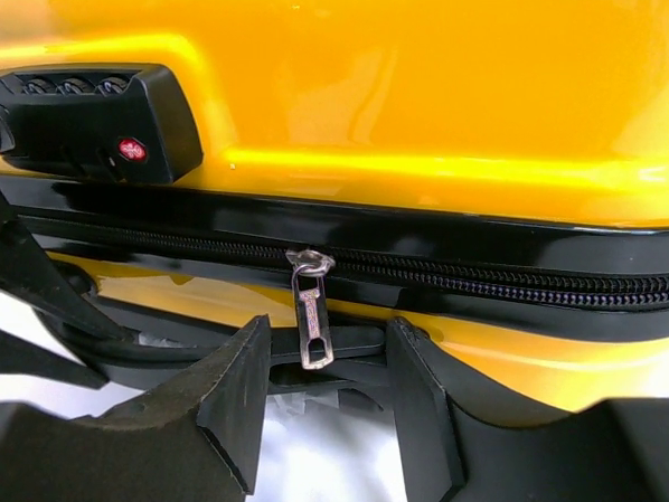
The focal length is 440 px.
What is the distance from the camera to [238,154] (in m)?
0.130

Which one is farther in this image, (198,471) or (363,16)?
(363,16)

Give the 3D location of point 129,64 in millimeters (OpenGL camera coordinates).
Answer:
(-57, 51, -120)

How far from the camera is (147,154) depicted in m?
0.122

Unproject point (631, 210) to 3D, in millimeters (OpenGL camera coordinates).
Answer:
(66, 9, -97)

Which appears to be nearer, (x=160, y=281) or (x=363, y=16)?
(x=363, y=16)

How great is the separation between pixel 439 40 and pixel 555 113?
2.9 cm

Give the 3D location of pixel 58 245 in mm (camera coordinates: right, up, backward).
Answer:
(-114, 2, -178)

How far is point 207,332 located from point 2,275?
74mm

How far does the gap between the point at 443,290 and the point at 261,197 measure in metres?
0.060

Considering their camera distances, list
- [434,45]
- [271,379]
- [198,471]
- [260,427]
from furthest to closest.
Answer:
[271,379] > [260,427] > [434,45] > [198,471]

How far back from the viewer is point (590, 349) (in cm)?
12.0

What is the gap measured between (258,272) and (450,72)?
8.2 centimetres

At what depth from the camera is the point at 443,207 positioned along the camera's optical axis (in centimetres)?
11.3

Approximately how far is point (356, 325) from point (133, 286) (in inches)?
4.06

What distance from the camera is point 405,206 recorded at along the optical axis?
0.383ft

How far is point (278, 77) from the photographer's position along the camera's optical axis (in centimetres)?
11.2

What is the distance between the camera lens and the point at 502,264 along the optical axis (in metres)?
0.112

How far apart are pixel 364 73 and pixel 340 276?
0.188 ft

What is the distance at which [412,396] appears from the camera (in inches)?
3.84

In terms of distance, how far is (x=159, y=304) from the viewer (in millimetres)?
192

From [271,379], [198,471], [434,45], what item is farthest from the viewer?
[271,379]
